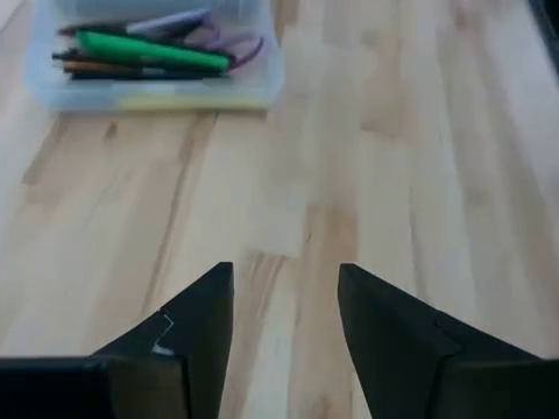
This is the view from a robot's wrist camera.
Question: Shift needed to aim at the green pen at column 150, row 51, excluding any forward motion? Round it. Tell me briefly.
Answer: I'd say 4 in left and 3 in up.

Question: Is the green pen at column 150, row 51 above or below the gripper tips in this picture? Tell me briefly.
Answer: The green pen at column 150, row 51 appears above the gripper tips in the picture.

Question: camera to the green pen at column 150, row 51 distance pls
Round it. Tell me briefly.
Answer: Close to 13 in.

